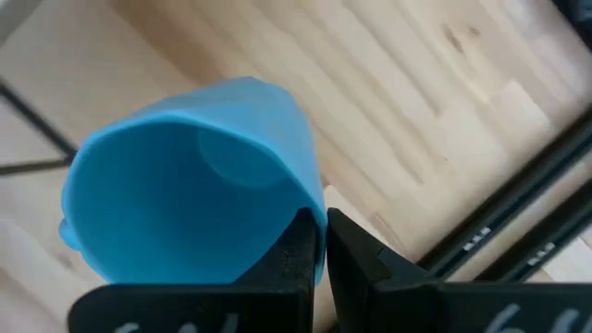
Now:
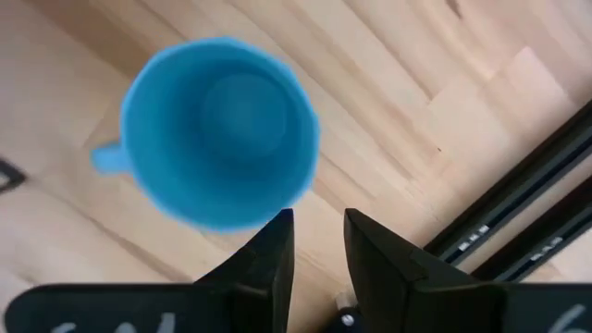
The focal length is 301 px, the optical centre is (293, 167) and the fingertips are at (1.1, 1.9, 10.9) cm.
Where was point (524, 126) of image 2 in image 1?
[515, 144]
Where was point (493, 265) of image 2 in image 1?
[497, 267]
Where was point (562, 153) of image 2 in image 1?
[550, 165]
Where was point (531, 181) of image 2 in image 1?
[524, 189]
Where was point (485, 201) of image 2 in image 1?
[486, 205]
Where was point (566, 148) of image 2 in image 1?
[553, 161]
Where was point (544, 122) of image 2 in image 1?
[532, 142]
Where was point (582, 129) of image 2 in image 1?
[567, 144]
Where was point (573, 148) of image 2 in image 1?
[557, 162]
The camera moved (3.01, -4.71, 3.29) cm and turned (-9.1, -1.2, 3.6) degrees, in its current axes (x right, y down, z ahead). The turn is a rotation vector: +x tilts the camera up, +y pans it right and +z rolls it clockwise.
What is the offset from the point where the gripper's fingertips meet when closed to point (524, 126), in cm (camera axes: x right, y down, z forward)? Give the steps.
Match in image 1: (515, 144)
Lens distortion: small
Without the rotation = (515, 144) rotated by (9.1, 1.2, -3.6) degrees = (528, 79)
Disparity in y = 79 - 126 = -47 px
Pixels from centre = 79 - 167 = -88 px
Depth = (focal length * move down - pixels from centre * move ahead) / disparity = (301 * (-4.71) - (-88) * 3.29) / (-47) = (-1417.71 - (-289.52)) / (-47) = -1128.19 / (-47) = 24.0 cm
Right of the camera ~ 18.6 cm
Down from the camera ~ -3.4 cm
Offset = (right, down, depth) - fingertips = (18.6, -3.4, 24.0) - (1.1, 1.9, 10.9) = (17.5, -5.3, 13.1) cm
Between the fingers? no
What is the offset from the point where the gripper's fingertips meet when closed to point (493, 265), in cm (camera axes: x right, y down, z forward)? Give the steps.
Match in image 1: (497, 267)
Lens distortion: small
Without the rotation = (497, 267) rotated by (9.1, 1.2, -3.6) degrees = (503, 205)
Disparity in y = 205 - 265 = -60 px
Pixels from centre = 205 - 167 = 38 px
Depth = (focal length * move down - pixels from centre * move ahead) / disparity = (301 * (-4.71) - 38 * 3.29) / (-60) = (-1417.71 - 125.02) / (-60) = -1542.73 / (-60) = 25.7 cm
Right of the camera ~ 17.3 cm
Down from the camera ~ 8.5 cm
Offset = (right, down, depth) - fingertips = (17.3, 8.5, 25.7) - (1.1, 1.9, 10.9) = (16.2, 6.6, 14.8) cm
Between the fingers? no
